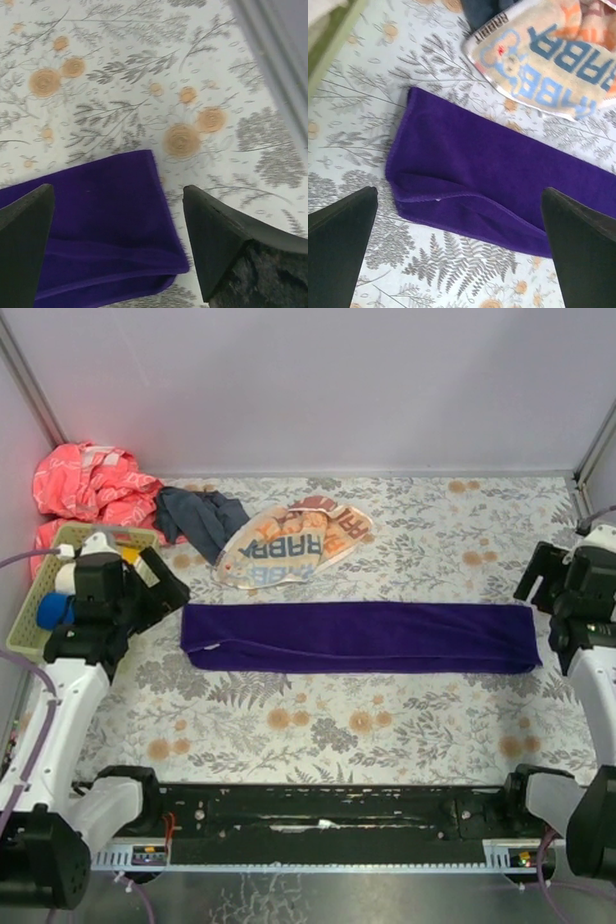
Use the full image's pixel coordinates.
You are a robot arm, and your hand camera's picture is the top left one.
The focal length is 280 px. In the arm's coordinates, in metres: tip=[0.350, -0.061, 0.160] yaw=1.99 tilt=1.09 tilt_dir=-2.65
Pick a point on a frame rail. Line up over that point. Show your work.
Frame rail: pixel (307, 141)
Where the gripper would land: (137, 201)
Offset right in the picture: about 0.182 m
Offset up in the picture: about 0.062 m
Picture right, in the arm's axes = (cos(yaw), sin(yaw)) = (cos(1.99), sin(1.99)) = (-0.407, 0.913)
Picture up, in the arm's axes = (-sin(yaw), cos(yaw)) = (-0.913, -0.407)
Move = offset right * picture right + offset up * picture up = 0.182 * (-0.407, 0.913) + 0.062 * (-0.913, -0.407) = (-0.131, 0.141) m
Goal = tip + move = (0.350, -0.061) + (-0.131, 0.141) = (0.219, 0.080) m
Distance to move = sqrt((-0.131)^2 + 0.141^2) = 0.192 m
Lined up already (within 0.02 m)? 0.192 >= 0.02, so no
